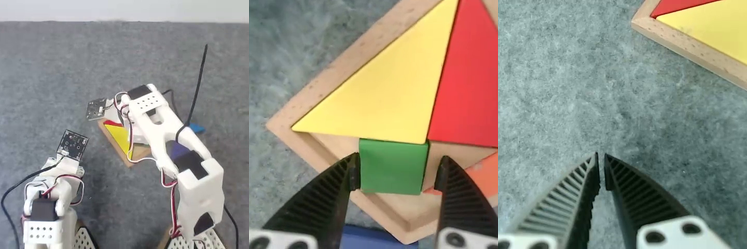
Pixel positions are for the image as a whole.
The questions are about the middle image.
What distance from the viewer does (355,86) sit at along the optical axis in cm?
11.2

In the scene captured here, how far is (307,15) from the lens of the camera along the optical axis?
10.6 centimetres

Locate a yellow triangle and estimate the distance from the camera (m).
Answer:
(385, 98), 0.114 m

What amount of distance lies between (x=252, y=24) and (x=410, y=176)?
110 mm

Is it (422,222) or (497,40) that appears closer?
(497,40)

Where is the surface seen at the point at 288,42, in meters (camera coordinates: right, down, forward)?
(-0.040, -0.039, 0.112)

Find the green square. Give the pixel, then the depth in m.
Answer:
(392, 167), 0.132 m

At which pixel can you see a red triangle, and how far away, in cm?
[479,88], 10.7 cm

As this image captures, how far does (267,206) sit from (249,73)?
0.313ft

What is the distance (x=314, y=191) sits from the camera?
9.6 centimetres

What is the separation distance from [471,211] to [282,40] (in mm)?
110

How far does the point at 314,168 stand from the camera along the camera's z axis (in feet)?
0.445

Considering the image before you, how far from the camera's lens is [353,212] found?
0.538 ft

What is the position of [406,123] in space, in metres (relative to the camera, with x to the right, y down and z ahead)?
(0.017, 0.000, 0.119)

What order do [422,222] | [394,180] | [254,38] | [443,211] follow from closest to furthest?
[443,211], [254,38], [394,180], [422,222]

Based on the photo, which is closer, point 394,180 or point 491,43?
point 491,43

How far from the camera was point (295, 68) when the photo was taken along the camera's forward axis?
0.118 meters

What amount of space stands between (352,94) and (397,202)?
0.083 metres

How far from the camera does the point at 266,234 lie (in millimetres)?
74

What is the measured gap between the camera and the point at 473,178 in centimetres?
13.1
